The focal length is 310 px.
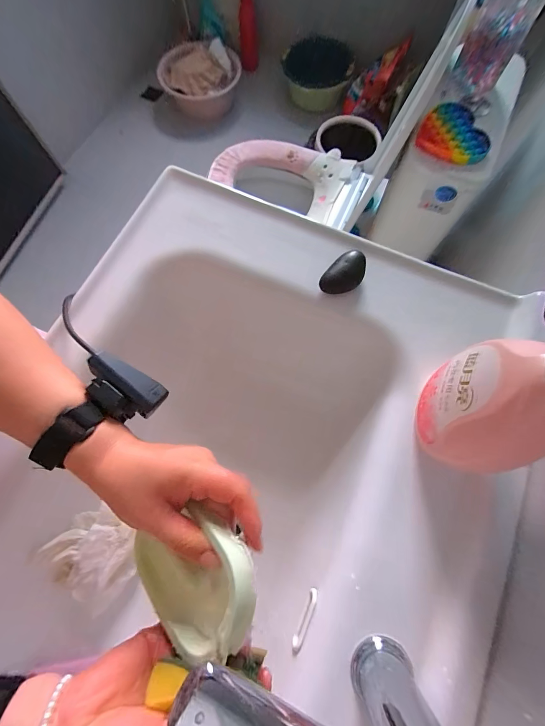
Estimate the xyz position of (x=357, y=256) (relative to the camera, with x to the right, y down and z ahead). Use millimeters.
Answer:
(98, -123, 355)

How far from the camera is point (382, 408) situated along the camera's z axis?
36.4 cm

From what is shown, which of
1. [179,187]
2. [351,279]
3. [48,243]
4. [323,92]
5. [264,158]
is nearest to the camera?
[351,279]

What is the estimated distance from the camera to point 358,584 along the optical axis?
29.8cm

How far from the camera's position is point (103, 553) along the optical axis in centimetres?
36.7

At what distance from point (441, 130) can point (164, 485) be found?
0.720 metres

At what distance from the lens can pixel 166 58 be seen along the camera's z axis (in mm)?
1603

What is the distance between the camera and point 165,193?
399 mm

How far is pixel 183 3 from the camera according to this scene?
6.213 feet

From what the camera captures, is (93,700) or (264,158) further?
(264,158)

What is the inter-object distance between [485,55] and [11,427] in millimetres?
912

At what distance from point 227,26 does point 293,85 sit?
0.460 meters

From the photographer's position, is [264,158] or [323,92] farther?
[323,92]

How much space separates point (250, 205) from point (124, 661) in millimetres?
457

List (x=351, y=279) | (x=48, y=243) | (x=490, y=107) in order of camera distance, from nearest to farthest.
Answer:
(x=351, y=279) → (x=490, y=107) → (x=48, y=243)

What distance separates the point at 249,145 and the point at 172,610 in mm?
1224

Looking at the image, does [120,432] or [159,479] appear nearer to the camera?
[159,479]

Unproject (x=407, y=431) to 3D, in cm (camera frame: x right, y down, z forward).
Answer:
(14.3, 7.3, 32.6)

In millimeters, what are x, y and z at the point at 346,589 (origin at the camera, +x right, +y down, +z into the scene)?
(72, 220, 298)

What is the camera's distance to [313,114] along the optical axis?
67.17 inches

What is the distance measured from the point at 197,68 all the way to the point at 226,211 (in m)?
1.933

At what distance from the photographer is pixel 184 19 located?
193.7cm

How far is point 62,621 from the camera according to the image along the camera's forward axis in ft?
1.171
